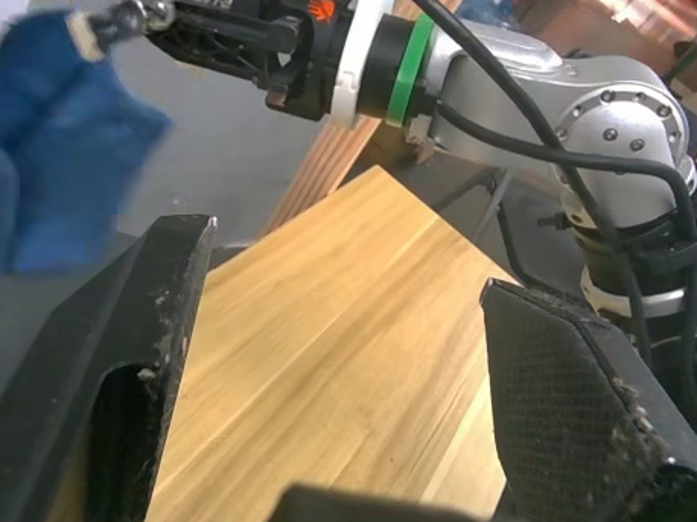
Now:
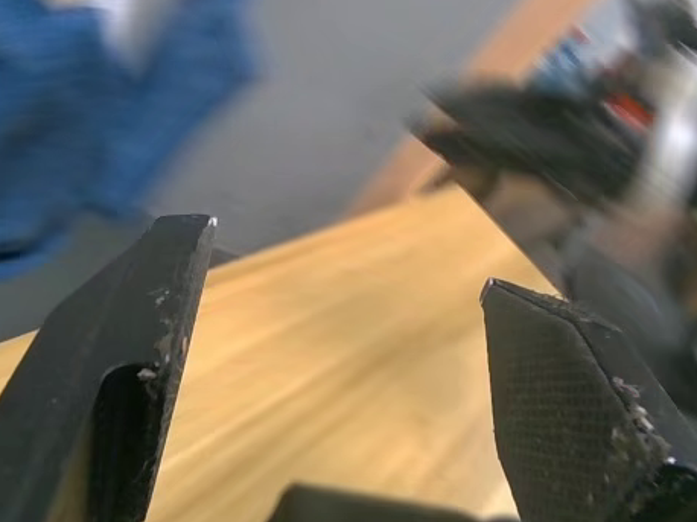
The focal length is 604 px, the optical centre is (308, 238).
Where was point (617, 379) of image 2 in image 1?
on the gripper
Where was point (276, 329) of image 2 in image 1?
[219, 354]
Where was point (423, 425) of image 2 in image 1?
[368, 416]
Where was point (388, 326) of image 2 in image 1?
[325, 326]
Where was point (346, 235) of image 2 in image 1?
[274, 242]
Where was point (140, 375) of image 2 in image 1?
on the gripper
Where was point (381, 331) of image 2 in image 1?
[319, 333]
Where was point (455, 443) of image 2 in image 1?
[400, 427]
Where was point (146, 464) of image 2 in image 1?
on the gripper
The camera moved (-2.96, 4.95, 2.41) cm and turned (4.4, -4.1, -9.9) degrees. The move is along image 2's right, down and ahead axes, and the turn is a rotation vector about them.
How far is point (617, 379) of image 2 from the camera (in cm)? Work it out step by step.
Match in image 1: it moves with the camera, so can't triangulate
Depth by eye ≈ 6.8 cm
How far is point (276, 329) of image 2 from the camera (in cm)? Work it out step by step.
Match in image 1: (219, 354)
Lens distortion: small
Without the rotation = (219, 354) rotated by (-4.4, 4.1, 9.9) degrees = (239, 388)
Parallax in y = 388 - 329 = 59 px
Pixels from centre = 388 - 238 = 150 px
Depth = (focal length × move down - pixels from centre × move ahead) / parallax = (604 × 4.95 - 150 × 2.41) / 59 = (2989.8 - 361.5) / 59 = 2628.3 / 59 = 44.5 cm
